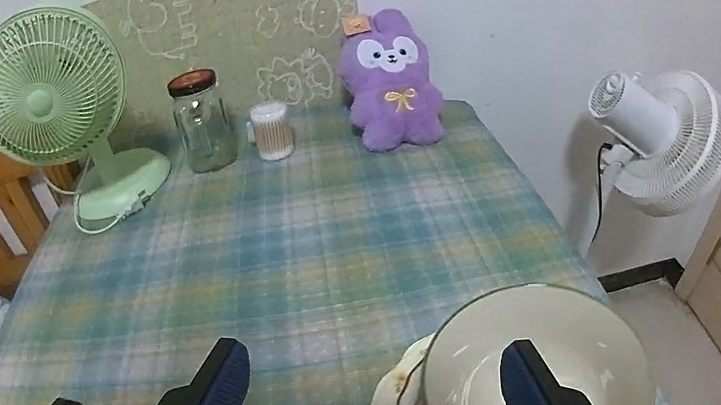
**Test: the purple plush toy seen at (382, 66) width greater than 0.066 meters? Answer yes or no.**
Yes

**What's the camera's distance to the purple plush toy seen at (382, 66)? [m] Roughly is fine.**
Approximately 0.59 meters

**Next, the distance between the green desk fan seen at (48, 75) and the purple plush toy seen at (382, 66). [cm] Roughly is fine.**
Approximately 44 centimeters

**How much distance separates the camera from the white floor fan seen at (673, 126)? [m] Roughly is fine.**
Approximately 0.62 meters

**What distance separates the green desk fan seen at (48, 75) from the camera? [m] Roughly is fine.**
Approximately 0.37 meters

